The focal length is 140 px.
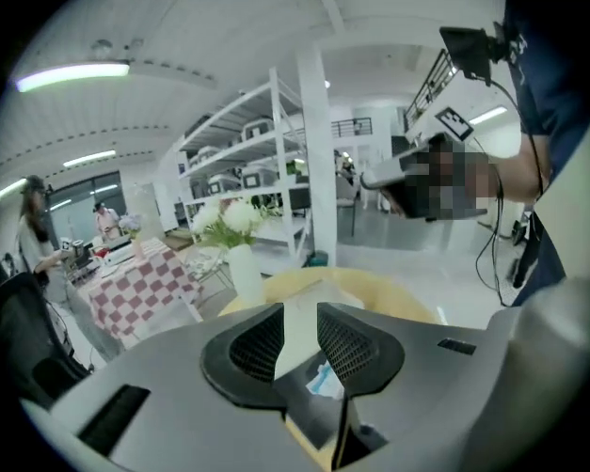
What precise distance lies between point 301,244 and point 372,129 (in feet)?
22.18

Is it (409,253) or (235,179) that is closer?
(409,253)

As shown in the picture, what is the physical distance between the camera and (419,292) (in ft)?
3.83

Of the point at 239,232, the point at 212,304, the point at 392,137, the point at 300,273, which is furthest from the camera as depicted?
the point at 392,137

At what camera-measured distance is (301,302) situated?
0.32 metres

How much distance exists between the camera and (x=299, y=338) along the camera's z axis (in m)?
0.24

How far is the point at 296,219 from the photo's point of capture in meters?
1.76

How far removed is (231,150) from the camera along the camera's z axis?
3.798 ft

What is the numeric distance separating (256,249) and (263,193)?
111.1cm

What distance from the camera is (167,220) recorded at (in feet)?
11.93

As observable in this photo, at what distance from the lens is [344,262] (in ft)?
5.85

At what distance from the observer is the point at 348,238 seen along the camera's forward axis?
6.144 feet

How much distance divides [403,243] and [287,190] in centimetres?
157.7

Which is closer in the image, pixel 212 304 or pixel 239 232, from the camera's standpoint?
pixel 239 232

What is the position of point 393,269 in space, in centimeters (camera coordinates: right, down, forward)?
(120.6, 41.5, 151.2)

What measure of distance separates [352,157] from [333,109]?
243.3 cm

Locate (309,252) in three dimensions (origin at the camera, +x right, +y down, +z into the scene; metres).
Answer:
(0.180, 0.210, 1.796)

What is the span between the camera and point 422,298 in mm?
1103

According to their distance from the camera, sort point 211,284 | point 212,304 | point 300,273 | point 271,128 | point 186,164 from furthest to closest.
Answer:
point 186,164 > point 211,284 > point 212,304 > point 271,128 > point 300,273

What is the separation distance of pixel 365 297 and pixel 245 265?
39.5 cm

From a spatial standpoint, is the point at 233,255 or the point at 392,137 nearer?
the point at 233,255

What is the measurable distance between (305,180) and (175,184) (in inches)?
191.31

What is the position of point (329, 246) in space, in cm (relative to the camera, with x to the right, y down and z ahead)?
(40.5, 12.7, 162.6)
